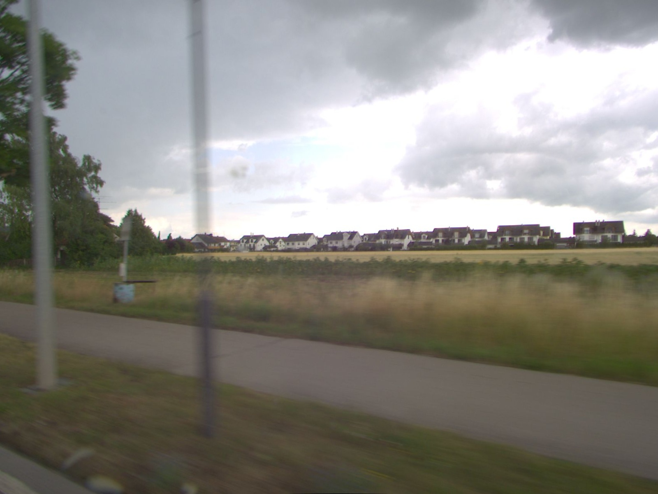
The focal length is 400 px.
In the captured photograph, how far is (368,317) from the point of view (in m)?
7.99

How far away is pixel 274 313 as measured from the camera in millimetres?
8806

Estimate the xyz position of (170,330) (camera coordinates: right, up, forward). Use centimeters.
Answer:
(-341, -173, 873)

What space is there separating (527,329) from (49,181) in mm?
6950

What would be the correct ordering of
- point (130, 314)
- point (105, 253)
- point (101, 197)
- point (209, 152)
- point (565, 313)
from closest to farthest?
point (209, 152) → point (565, 313) → point (130, 314) → point (105, 253) → point (101, 197)

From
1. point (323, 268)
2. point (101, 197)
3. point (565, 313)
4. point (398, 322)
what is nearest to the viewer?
point (565, 313)

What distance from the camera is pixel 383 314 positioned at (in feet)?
24.9

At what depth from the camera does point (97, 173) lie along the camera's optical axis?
49090 millimetres

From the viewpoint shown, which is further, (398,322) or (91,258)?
(91,258)

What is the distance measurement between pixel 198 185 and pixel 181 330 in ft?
20.4

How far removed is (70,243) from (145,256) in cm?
885

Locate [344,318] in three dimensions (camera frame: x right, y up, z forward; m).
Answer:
(0.30, -1.35, 7.93)

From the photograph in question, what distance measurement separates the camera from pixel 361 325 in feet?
25.1

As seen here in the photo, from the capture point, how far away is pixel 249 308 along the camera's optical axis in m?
9.45

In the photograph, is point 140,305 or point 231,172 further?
point 140,305

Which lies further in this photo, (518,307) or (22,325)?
(22,325)

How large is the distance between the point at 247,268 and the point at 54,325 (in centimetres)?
2932

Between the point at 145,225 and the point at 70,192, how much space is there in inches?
373

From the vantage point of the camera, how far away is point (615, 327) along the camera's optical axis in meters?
5.98

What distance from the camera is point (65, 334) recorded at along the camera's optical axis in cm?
842

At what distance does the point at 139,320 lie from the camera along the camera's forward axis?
10.2 meters

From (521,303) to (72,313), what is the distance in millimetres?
11670

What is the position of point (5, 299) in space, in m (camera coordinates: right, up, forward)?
(-12.40, -1.96, 15.71)
